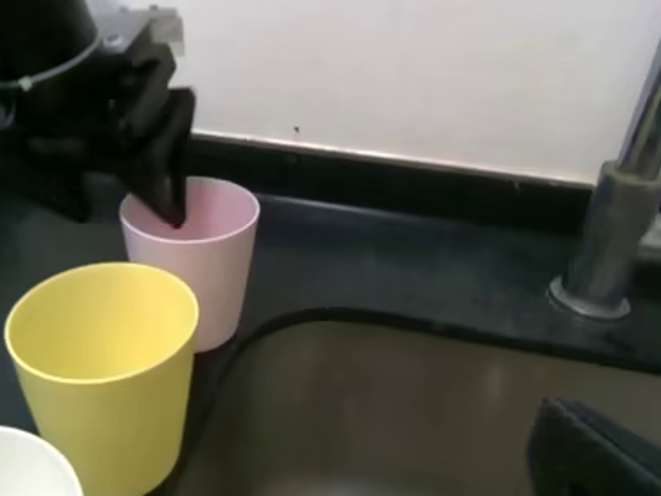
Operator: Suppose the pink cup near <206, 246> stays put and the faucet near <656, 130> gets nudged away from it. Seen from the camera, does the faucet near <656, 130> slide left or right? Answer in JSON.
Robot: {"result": "right"}
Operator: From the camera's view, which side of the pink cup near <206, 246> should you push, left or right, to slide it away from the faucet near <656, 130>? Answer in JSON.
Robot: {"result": "right"}
